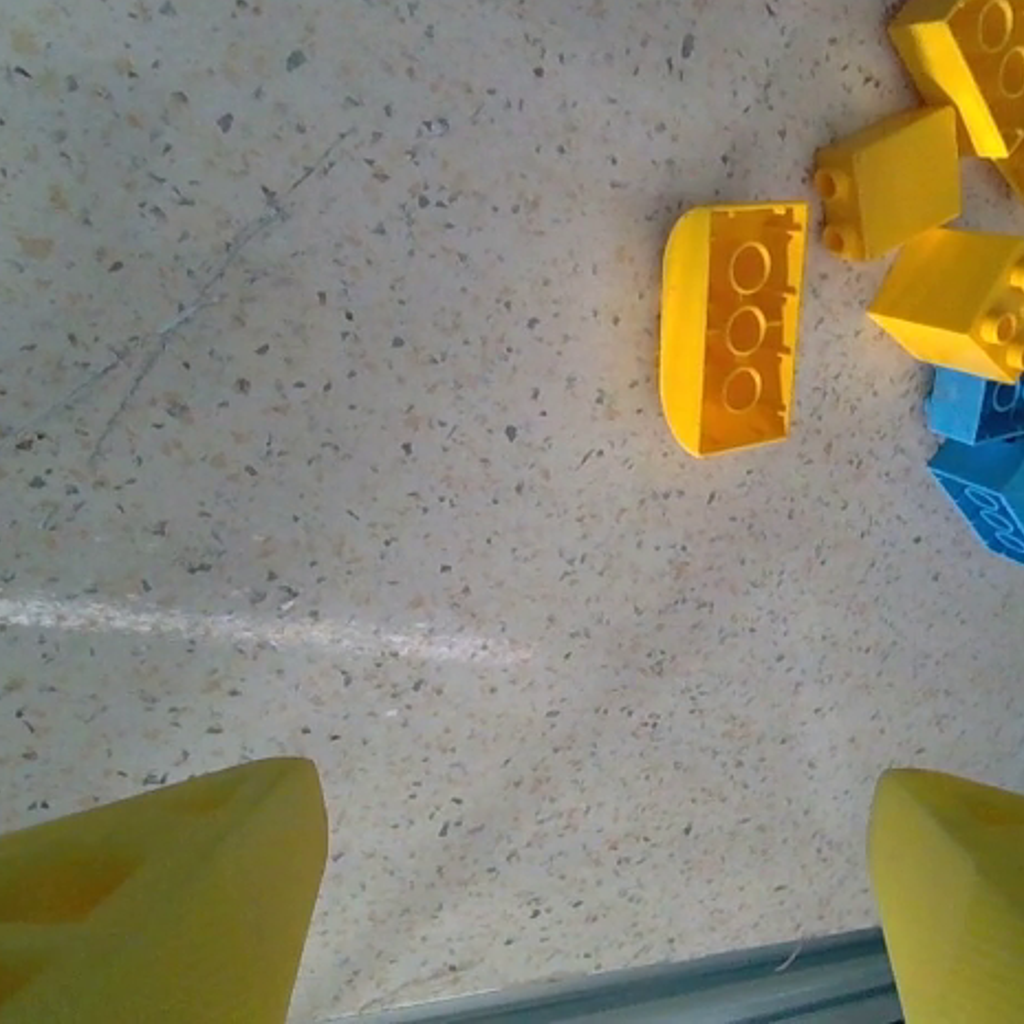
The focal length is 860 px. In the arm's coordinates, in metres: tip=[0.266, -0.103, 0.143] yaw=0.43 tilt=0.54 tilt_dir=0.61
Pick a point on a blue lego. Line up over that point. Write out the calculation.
Blue lego: at (972, 408)
Spot straight below the gripper: (307, 459)
Error right in the image: about 0.203 m
Error up in the image: about -0.011 m (measured in the arm's xy plane; from this camera angle, the point appears above the landing spot)
Image right, in the arm's axes = (cos(yaw), sin(yaw)) = (cos(0.43), sin(0.43)) = (0.909, 0.417)
Image up, in the arm's axes = (-sin(yaw), cos(yaw)) = (-0.417, 0.909)
Move = error right * image right + error up * image up = 0.203 * (0.909, 0.417) + (-0.011) * (-0.417, 0.909) = (0.189, 0.075) m
New position = tip + move = (0.266, -0.103) + (0.189, 0.075) = (0.455, -0.028) m
Length of the move = sqrt(0.189^2 + 0.075^2) = 0.203 m
Lined up already (within 0.02 m)? 0.203 >= 0.02, so no
